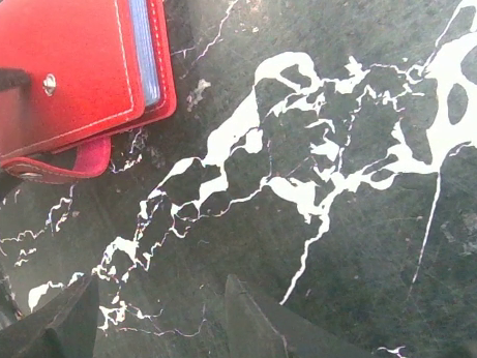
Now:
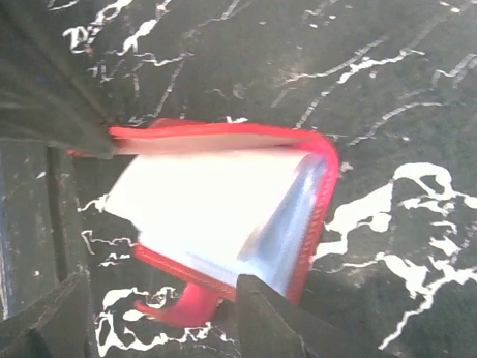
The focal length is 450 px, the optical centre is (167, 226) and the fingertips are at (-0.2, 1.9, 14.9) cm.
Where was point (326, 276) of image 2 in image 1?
[216, 221]
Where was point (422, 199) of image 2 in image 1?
[290, 99]
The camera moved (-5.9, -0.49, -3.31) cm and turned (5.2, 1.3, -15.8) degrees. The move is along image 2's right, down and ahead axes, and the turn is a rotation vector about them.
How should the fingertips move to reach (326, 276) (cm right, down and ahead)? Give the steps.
Same point in image 1: (216, 221)
Lens distortion: small
With the camera's turn undone = (216, 221) rotated by (-5.2, -1.3, 15.8) degrees = (200, 274)
Parallax in x = 200 - 326 = -126 px
Pixels from centre = 200 - 167 = 33 px
Depth = (focal length · move right - pixels from centre · move ahead) / parallax = (450 · (-5.9) - 33 · (-3.31)) / (-126) = (-2655 - (-109.23)) / (-126) = -2545.77 / (-126) = 20.2 cm
Right of the camera = (x - centre x) · depth / focal length = (326 - 167) · 20.2 / 450 = 7.1 cm
Down from the camera = (y - centre y) · depth / focal length = (276 - 226) · 20.2 / 450 = 2.2 cm
From the fingertips = (right, down, depth) - fingertips = (7.1, 2.2, 20.2) - (-0.2, 1.9, 14.9) = (7.3, 0.3, 5.3) cm
Is that point where the fingertips would close? no
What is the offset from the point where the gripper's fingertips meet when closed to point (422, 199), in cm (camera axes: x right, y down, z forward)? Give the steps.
Same point in image 1: (290, 99)
Lens distortion: small
With the camera's turn undone = (290, 99) rotated by (-5.2, -1.3, 15.8) degrees = (301, 178)
Parallax in x = 301 - 422 = -121 px
Pixels from centre = 301 - 167 = 134 px
Depth = (focal length · move right - pixels from centre · move ahead) / parallax = (450 · (-5.9) - 134 · (-3.31)) / (-121) = (-2655 - (-443.54)) / (-121) = -2211.46 / (-121) = 18.3 cm
Right of the camera = (x - centre x) · depth / focal length = (422 - 167) · 18.3 / 450 = 10.4 cm
Down from the camera = (y - centre y) · depth / focal length = (199 - 226) · 18.3 / 450 = -1.1 cm
From the fingertips = (right, down, depth) - fingertips = (10.4, -1.1, 18.3) - (-0.2, 1.9, 14.9) = (10.6, -3.0, 3.4) cm
Is that point where the fingertips would close? no
